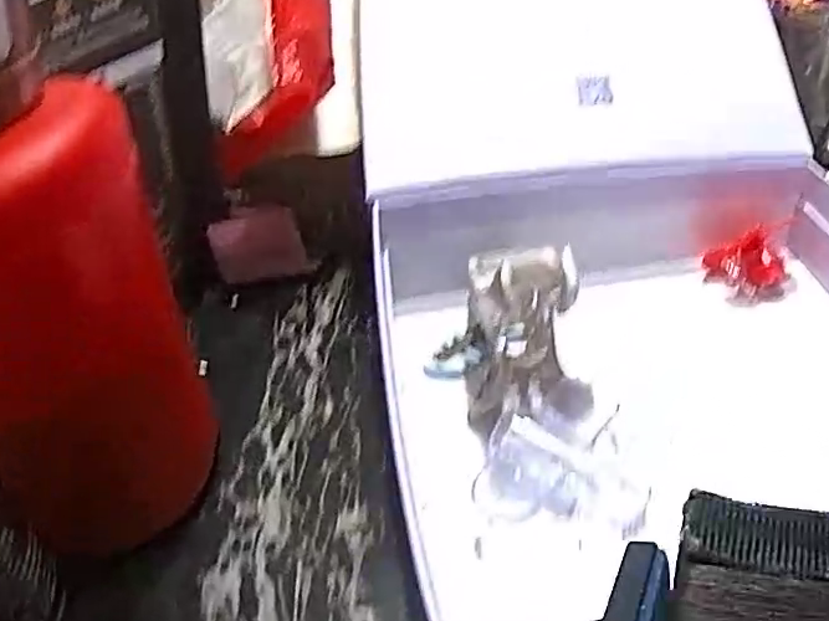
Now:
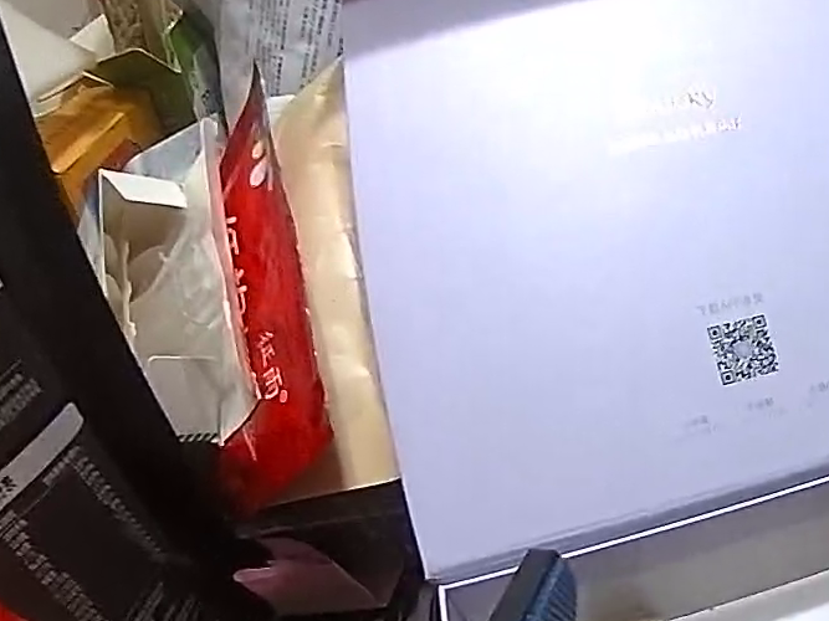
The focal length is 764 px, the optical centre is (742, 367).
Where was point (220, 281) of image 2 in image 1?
[255, 21]
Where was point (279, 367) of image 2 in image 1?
[297, 62]
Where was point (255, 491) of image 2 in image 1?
[253, 147]
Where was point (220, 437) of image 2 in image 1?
[229, 122]
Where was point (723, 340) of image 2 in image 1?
[582, 86]
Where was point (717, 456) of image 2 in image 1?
[569, 148]
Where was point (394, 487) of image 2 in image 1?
[352, 155]
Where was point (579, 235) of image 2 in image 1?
[502, 19]
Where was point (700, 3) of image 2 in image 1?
out of view
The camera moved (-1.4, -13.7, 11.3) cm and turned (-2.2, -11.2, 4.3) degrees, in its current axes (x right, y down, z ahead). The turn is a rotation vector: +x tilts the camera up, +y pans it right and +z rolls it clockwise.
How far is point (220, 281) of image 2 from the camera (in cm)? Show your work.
In image 1: (255, 21)
Lens distortion: too large to triangulate
Depth by eye ~ 20.6 cm
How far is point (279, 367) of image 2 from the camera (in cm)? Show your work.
In image 1: (297, 62)
Lens distortion: too large to triangulate
Depth by eye ~ 20.1 cm
